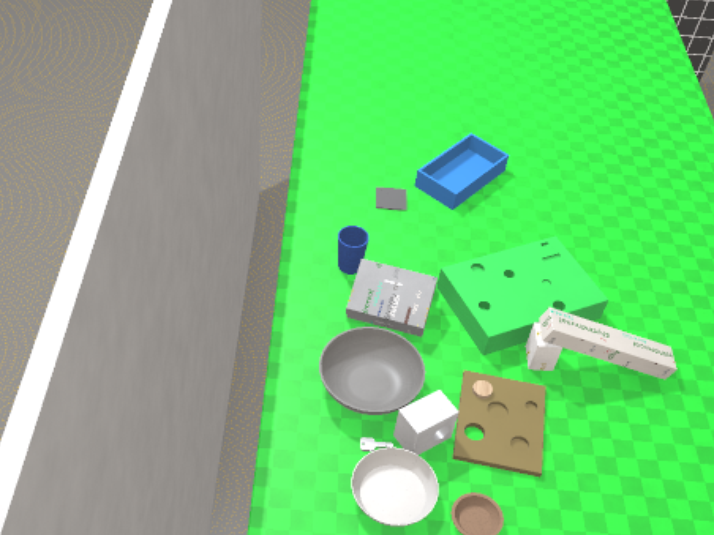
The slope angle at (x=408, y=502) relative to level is 0 deg.
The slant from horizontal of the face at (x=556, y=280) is 1 deg.
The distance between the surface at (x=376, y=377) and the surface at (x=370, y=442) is 4 inches.
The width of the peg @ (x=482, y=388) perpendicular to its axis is 1 inch.
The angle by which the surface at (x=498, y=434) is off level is 0 deg.
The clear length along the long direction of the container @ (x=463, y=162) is 6 inches.
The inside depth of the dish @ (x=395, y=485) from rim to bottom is 1 inch.
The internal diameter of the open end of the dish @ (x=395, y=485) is 4 inches.
